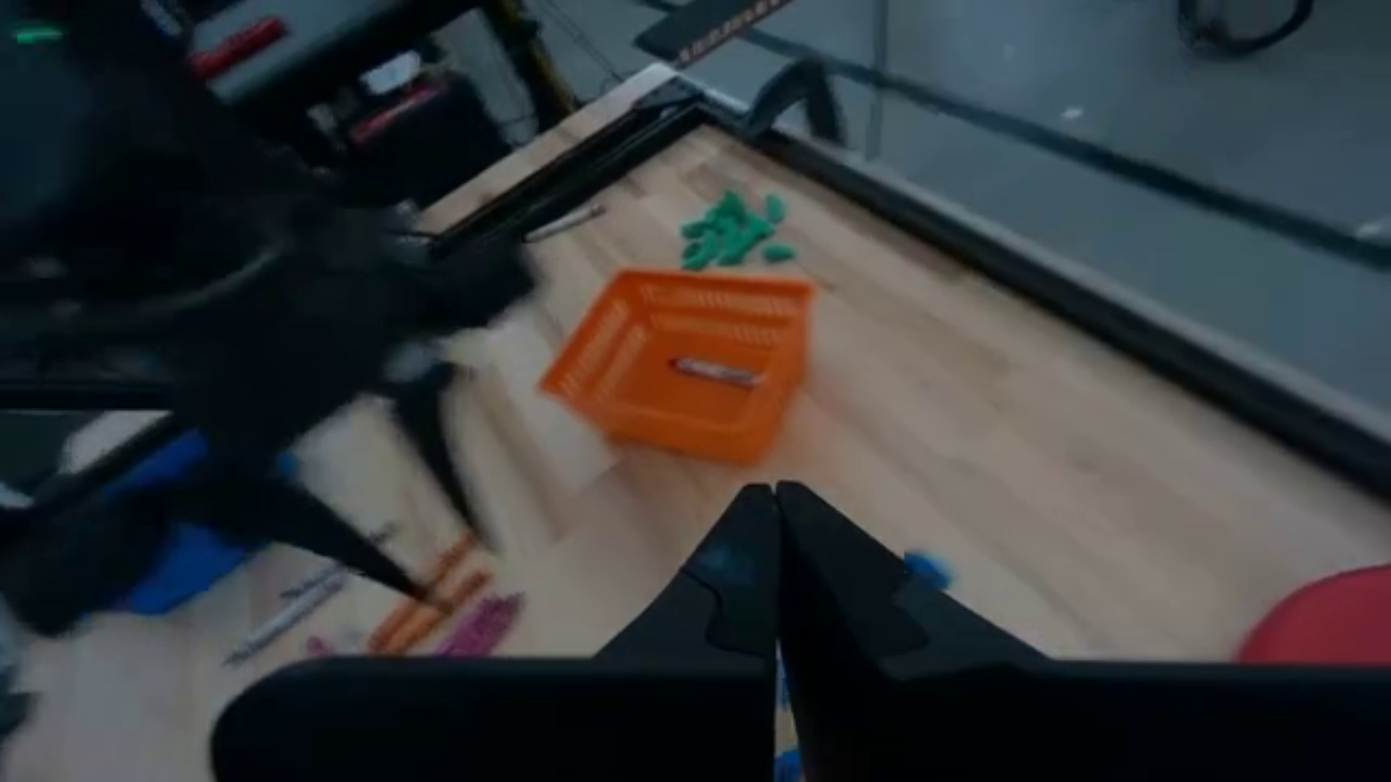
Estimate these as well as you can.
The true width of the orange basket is 15 cm.
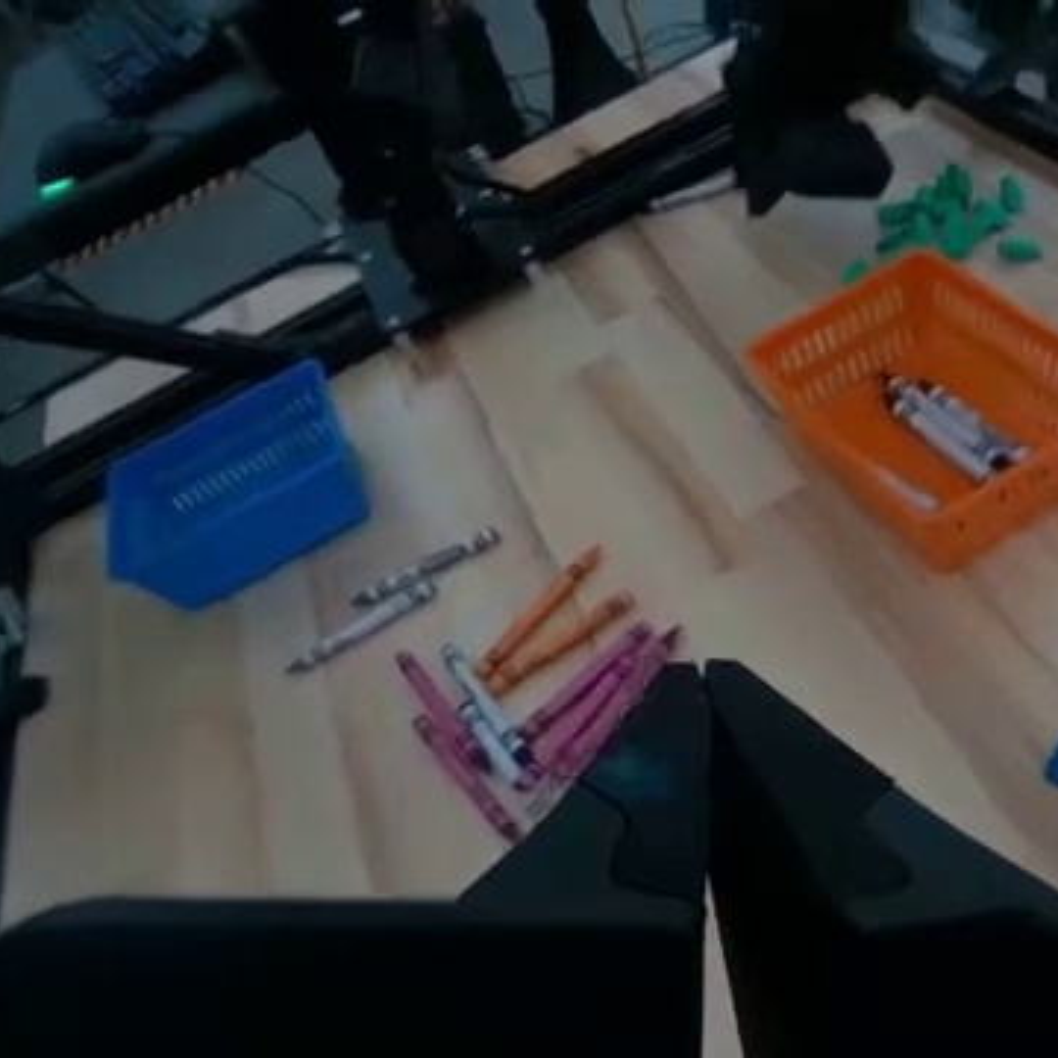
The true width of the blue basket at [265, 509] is 16 cm.
